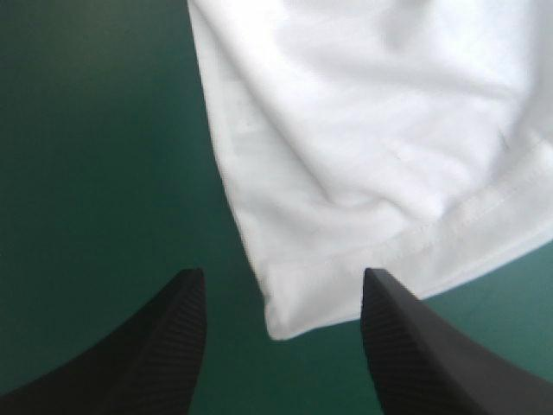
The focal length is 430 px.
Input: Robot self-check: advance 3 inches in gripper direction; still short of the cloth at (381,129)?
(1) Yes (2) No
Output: (2)
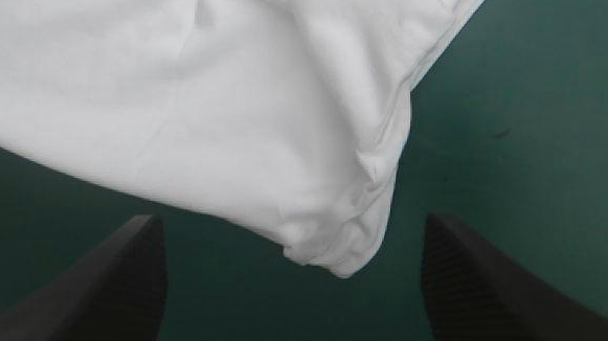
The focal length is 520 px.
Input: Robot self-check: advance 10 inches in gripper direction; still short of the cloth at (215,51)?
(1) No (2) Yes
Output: (1)
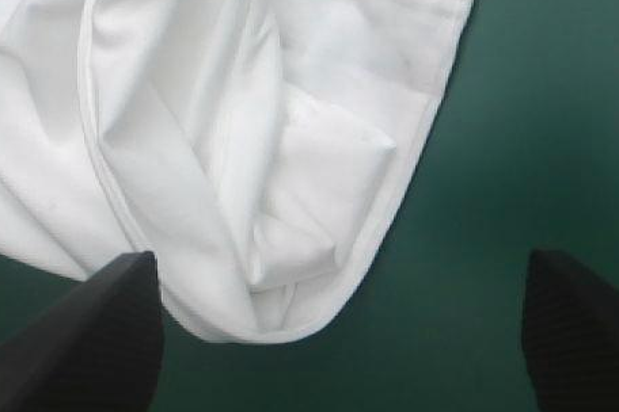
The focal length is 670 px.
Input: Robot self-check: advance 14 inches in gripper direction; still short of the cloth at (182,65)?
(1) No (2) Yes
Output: (1)
